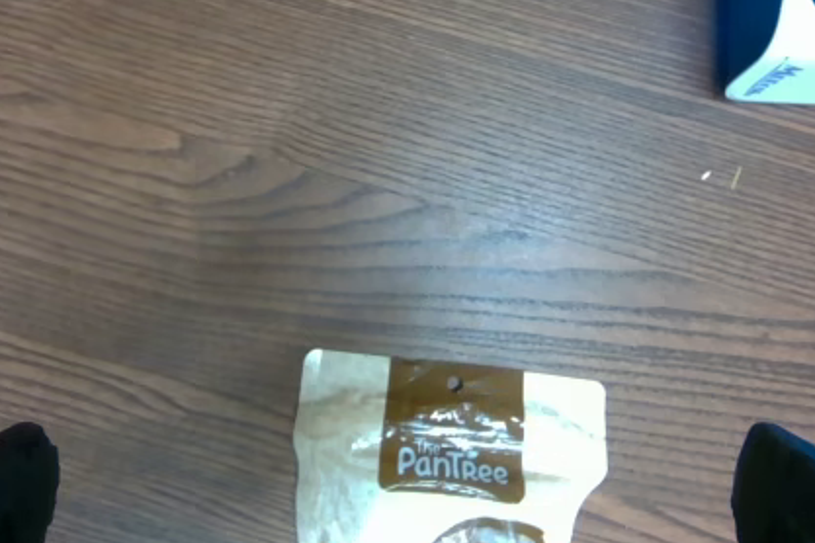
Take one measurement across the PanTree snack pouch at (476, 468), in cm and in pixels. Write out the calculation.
True size: about 15.7 cm
Edge pixels: (300, 468), (606, 468)
Size in the image = 606 - 300 = 306 px
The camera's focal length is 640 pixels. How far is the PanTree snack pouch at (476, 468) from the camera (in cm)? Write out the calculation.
Distance = focal length * true size / size in the image = 640 * 15.7 / 306 = 32.8 cm
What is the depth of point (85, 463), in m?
0.32
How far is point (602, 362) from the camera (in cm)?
33.2
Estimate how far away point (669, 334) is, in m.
0.33
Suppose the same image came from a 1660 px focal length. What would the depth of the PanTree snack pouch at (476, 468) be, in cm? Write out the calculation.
Distance = focal length * true size / size in the image = 1660 * 15.7 / 306 = 85.2 cm
